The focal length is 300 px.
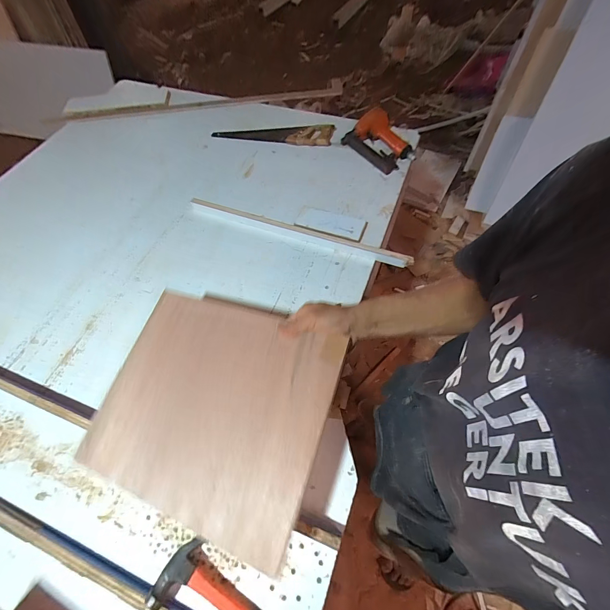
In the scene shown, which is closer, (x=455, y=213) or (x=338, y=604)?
(x=338, y=604)

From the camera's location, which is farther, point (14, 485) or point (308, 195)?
point (308, 195)

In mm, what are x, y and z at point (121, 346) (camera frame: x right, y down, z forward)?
(-405, 92, 663)

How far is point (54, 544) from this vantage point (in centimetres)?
46.5

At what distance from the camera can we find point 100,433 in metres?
0.47

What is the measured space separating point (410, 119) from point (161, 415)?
2477 millimetres

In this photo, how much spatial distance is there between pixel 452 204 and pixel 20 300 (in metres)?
1.94

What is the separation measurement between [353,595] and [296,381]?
1.04 metres

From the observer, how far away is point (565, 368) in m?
0.19

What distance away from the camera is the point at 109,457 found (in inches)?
17.66

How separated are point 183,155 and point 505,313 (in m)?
1.00

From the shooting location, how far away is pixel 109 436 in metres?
0.47

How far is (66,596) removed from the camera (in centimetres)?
46.2

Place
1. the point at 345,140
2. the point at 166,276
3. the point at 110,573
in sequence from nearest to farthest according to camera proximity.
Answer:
the point at 110,573 < the point at 166,276 < the point at 345,140

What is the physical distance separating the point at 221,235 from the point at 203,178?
287mm

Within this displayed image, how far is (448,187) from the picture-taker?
1816mm

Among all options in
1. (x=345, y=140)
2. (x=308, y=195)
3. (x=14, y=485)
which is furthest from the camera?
(x=345, y=140)

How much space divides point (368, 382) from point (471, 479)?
1082 millimetres

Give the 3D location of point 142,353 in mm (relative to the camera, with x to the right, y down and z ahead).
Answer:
(-290, 87, 535)

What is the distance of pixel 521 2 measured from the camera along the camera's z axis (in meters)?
1.75

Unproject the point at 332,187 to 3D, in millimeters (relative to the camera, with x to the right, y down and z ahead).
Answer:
(75, -329, 838)

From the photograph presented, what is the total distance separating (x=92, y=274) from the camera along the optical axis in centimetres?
76.1

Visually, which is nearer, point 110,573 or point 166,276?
point 110,573
